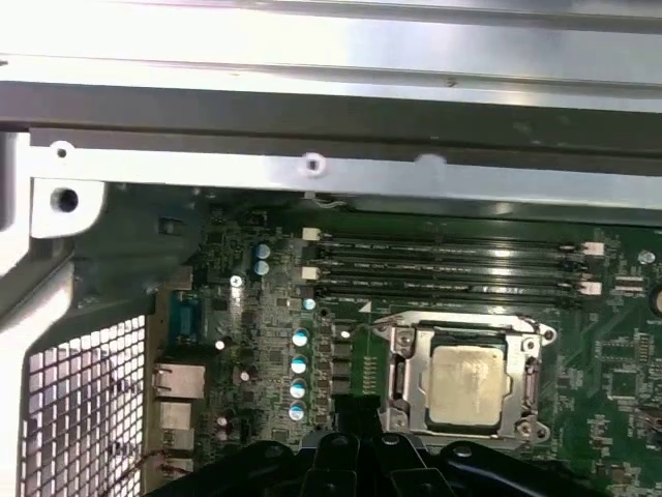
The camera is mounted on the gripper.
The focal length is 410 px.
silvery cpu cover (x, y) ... (407, 366)
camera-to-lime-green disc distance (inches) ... not in the image
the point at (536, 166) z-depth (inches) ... 3.1
